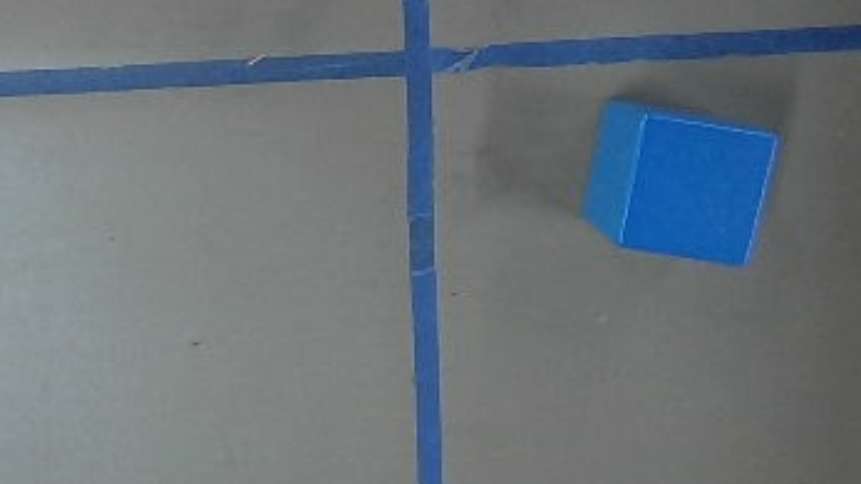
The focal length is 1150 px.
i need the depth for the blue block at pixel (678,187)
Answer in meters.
It's 0.40 m away.

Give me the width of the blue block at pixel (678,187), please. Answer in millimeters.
I'd say 61 mm.

